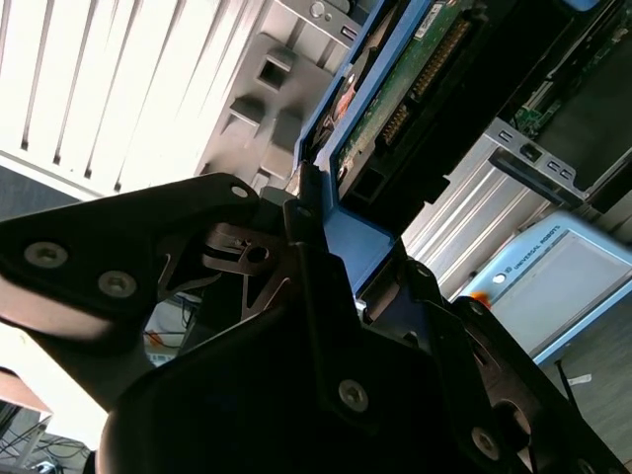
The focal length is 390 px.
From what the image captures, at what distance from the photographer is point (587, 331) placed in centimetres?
180.4

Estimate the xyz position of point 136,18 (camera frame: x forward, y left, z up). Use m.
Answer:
(0.417, 0.192, 0.233)

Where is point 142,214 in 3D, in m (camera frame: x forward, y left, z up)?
(0.086, 0.038, 0.004)

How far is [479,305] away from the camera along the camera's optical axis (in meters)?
0.12

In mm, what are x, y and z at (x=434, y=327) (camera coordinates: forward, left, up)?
(96, -29, -23)

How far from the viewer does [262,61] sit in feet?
1.30

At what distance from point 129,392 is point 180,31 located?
45.6 cm

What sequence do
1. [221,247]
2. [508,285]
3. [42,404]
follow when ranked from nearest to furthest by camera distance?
[42,404], [221,247], [508,285]

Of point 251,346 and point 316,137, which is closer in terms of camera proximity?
point 251,346

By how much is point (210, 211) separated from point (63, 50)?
46.9 cm

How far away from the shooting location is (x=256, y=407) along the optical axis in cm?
6.3

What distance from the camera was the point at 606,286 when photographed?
22.68 inches

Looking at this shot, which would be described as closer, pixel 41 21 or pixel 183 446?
pixel 183 446

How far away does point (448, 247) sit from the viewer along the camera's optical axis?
0.57 m

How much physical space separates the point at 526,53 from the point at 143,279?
0.11 meters

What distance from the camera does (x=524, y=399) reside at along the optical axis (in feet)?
0.33

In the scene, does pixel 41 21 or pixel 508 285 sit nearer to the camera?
pixel 41 21

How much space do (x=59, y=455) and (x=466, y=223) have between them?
2.72 m

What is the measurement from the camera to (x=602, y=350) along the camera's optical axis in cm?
186.1

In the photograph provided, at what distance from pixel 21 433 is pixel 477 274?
2529mm

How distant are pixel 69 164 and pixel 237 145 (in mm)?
227

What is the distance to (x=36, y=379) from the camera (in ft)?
0.23

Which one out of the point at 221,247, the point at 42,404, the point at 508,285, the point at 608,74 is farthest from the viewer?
the point at 508,285
